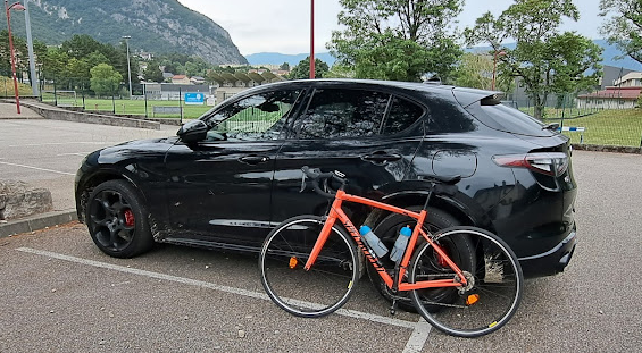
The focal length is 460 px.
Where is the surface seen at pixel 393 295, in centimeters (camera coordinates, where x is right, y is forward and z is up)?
(52, 321, -84)

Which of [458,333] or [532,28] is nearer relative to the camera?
[458,333]

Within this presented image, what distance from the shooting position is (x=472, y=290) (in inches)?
121

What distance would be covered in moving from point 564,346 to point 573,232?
0.85m

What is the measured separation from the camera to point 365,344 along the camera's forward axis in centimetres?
289

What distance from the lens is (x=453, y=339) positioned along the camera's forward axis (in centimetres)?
295

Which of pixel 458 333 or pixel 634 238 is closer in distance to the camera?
pixel 458 333

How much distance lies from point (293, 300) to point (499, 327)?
57.7 inches

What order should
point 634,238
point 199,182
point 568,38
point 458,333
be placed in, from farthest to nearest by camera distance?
point 568,38 → point 634,238 → point 199,182 → point 458,333

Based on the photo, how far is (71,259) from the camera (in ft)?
14.1

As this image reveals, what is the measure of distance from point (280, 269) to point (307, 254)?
0.66 meters

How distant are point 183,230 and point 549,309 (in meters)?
3.01

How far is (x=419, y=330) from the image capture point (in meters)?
3.05

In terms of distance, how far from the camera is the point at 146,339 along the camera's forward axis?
115 inches

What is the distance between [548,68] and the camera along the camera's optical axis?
1261 inches

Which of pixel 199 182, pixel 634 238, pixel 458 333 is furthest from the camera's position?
pixel 634 238

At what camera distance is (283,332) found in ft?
9.97

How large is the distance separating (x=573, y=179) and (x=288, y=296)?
2.30 metres

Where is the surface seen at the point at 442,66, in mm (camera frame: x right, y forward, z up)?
(6937, 25768, 6272)

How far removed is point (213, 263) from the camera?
4.22m

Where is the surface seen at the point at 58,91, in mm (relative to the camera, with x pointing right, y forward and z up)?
(-20846, 36777, 6781)

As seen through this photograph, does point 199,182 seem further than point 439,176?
Yes

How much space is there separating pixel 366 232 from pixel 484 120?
45.1 inches
